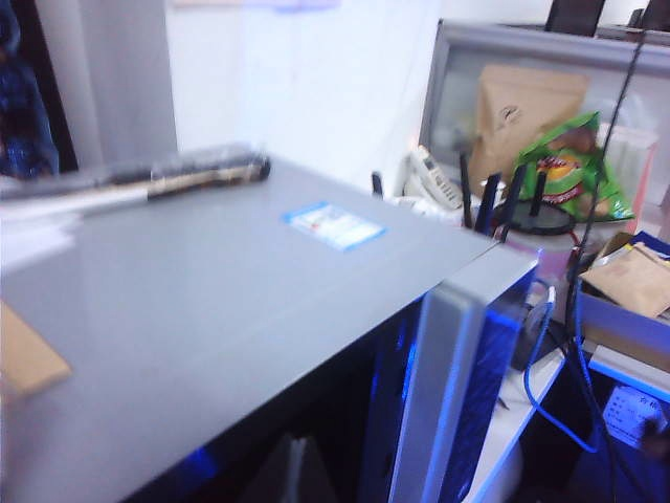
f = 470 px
the depth move for the dark blurred rod at (x=177, y=177) to reach the large black countertop microwave at (x=210, y=303), relative to the camera, is closer
From the camera's view, the dark blurred rod at (x=177, y=177) is located, with respect to the hand, on the left.
As seen in the photo, from the gripper the large black countertop microwave at (x=210, y=303) is off to the left.
The vertical direction in the picture that takes the dark blurred rod at (x=177, y=177) to the large black countertop microwave at (x=210, y=303) is down.
